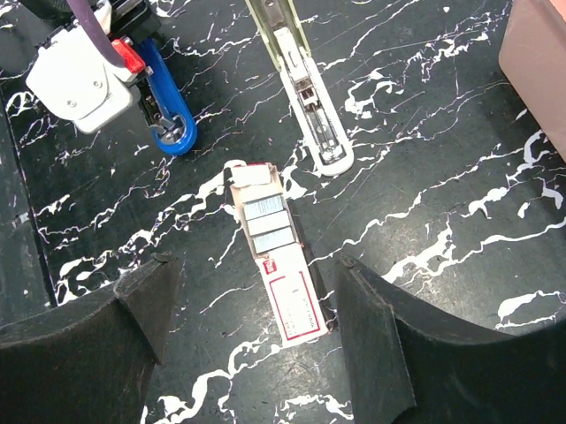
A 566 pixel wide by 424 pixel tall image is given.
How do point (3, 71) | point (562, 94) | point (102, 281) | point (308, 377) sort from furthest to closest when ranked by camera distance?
point (3, 71) > point (102, 281) > point (308, 377) > point (562, 94)

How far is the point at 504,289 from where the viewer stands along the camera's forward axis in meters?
0.257

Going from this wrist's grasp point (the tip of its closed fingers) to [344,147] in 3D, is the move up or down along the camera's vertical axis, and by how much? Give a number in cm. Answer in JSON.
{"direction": "up", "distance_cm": 7.0}

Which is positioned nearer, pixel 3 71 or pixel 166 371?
pixel 166 371

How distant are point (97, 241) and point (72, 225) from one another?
35 millimetres

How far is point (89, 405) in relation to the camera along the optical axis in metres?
0.076

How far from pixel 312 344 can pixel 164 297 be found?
0.179 metres

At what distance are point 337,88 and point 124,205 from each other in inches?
8.40

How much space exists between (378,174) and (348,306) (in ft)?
0.620

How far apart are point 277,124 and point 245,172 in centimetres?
4.9

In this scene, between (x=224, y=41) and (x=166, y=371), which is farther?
(x=224, y=41)

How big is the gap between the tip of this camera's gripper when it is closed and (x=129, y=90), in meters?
0.147

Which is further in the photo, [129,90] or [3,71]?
[3,71]

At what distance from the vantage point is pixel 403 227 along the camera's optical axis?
28.1 cm

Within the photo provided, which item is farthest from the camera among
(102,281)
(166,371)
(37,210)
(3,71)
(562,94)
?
(3,71)

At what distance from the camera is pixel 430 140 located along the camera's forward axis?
28.7 cm

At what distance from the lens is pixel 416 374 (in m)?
0.066

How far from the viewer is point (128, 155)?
13.95 inches

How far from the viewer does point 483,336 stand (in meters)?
0.065

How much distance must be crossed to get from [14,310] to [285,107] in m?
0.319

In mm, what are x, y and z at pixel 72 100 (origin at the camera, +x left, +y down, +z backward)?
(125, -67, -224)

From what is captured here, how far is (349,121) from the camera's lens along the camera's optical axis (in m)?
0.306

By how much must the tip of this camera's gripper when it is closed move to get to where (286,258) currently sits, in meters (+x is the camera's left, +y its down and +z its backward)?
(-0.014, 0.014, -0.127)

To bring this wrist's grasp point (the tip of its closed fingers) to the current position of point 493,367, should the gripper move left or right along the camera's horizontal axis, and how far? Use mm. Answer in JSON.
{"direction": "right", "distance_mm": 38}

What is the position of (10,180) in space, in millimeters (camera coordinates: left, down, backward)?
(286, -33, -391)

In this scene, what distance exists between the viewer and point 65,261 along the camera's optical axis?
350 millimetres

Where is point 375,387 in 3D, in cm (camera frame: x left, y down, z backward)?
(-2.2, 4.2, -9.1)
